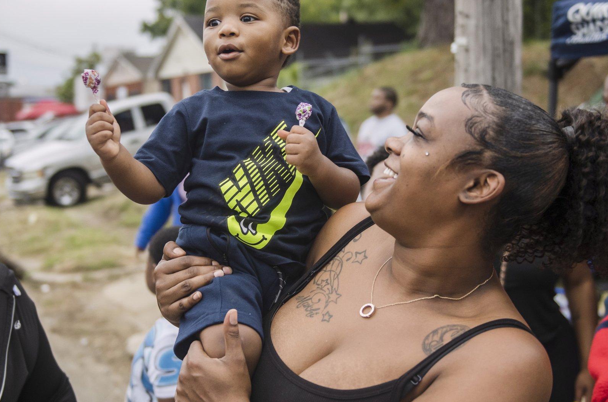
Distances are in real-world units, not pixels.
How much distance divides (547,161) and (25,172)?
45.7ft

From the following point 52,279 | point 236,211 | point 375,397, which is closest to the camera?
point 375,397

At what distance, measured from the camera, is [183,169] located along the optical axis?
203 cm

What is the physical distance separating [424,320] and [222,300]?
542 millimetres

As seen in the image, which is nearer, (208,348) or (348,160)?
(208,348)

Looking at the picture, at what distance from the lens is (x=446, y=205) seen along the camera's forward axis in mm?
1627

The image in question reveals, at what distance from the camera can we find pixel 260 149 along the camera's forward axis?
1940 mm

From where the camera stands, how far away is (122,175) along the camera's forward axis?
1847mm

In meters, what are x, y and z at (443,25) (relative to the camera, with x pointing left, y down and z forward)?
(-3.22, -4.06, 15.17)

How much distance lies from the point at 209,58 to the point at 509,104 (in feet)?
3.03

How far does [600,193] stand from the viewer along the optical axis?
5.79 feet

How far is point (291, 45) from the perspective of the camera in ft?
6.96

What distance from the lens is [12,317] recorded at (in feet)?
7.66

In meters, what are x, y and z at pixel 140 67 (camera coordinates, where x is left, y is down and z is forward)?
(10.70, -8.76, 42.36)

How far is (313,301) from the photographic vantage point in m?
1.82

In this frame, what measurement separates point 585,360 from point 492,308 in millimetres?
1859

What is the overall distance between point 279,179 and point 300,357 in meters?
0.54

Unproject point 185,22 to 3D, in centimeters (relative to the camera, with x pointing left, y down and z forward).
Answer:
(573, -863, 3139)

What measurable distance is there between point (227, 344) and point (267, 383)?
0.15 metres

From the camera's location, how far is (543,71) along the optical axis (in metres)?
12.9

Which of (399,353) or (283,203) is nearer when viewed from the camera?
(399,353)

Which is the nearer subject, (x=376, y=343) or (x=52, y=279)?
(x=376, y=343)

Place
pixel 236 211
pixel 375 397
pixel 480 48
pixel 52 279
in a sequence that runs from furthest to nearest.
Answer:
pixel 52 279
pixel 480 48
pixel 236 211
pixel 375 397
